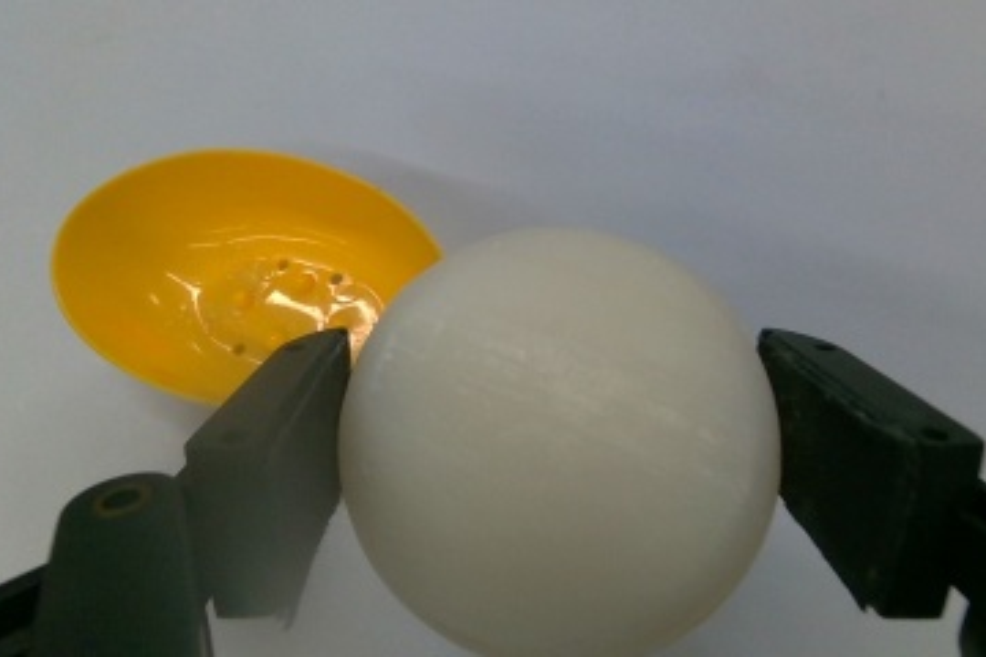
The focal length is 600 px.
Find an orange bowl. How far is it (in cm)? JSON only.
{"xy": [228, 280], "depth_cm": 20.2}
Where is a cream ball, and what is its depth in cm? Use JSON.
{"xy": [557, 453], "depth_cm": 7.7}
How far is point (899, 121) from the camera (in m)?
0.216
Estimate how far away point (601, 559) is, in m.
0.076
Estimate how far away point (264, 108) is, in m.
0.259
